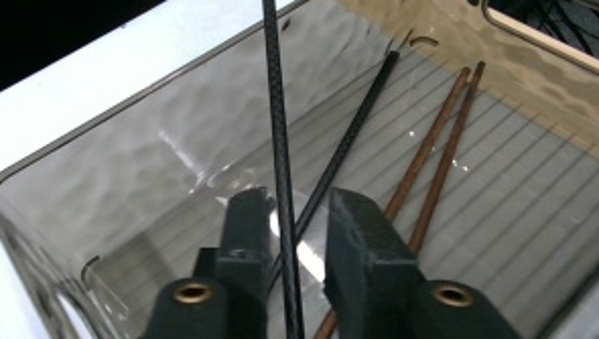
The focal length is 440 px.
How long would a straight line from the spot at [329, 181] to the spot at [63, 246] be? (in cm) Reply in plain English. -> It comes to 13.3 centimetres.
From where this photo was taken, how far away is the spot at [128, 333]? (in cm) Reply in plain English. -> Roughly 19.0 centimetres from the viewpoint.
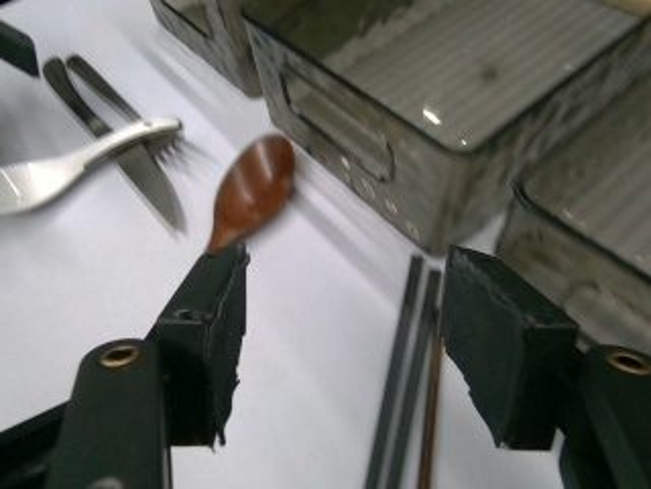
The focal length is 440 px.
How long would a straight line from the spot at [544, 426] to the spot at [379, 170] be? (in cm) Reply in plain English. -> It comes to 15.2 centimetres.
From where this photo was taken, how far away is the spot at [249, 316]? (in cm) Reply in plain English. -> Roughly 21.7 centimetres from the viewpoint.
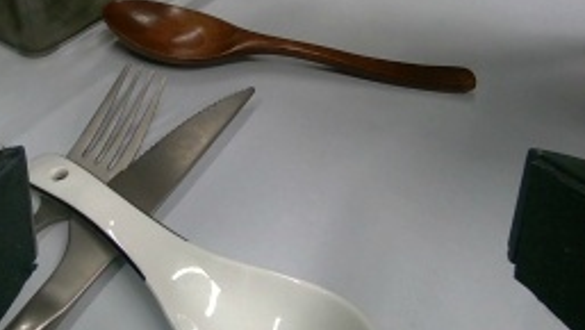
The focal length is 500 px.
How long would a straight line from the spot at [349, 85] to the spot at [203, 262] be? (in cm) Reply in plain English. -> It comes to 12.8 centimetres.
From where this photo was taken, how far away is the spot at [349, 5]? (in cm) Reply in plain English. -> Roughly 29.8 centimetres from the viewpoint.
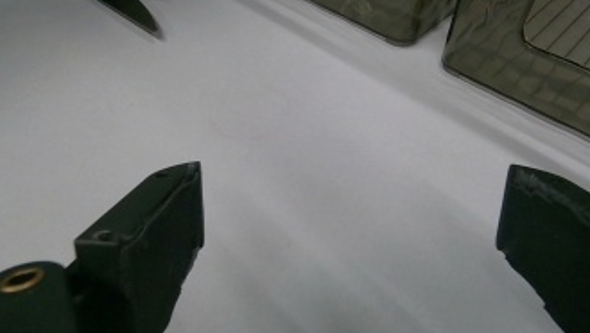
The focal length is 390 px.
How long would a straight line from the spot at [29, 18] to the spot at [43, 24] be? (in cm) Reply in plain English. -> It comes to 1.4 centimetres.
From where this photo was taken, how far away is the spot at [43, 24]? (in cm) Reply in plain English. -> Roughly 24.7 centimetres from the viewpoint.
